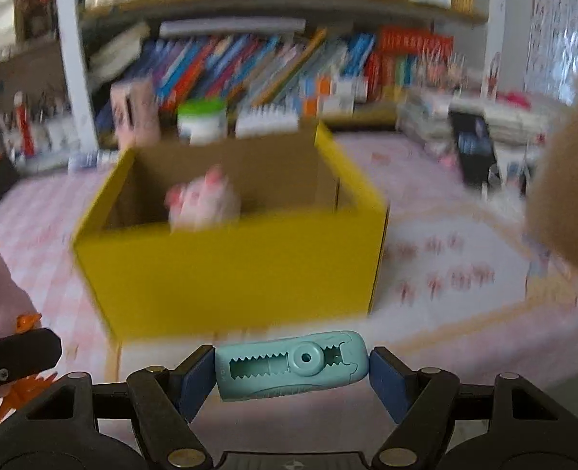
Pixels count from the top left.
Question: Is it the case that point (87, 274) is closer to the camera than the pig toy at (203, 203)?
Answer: Yep

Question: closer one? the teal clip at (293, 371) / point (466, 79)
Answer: The teal clip at (293, 371)

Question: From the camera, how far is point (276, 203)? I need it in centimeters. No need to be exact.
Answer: 49 centimetres

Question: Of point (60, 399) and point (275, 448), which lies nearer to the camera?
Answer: Point (60, 399)

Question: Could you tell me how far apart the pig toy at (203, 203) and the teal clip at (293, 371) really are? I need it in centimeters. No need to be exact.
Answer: 28 centimetres

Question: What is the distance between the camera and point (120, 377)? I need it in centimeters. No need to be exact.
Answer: 27 centimetres

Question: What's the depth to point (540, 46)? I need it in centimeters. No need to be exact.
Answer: 102 centimetres

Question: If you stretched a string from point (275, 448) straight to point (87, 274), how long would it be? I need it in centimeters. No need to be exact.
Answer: 21 centimetres

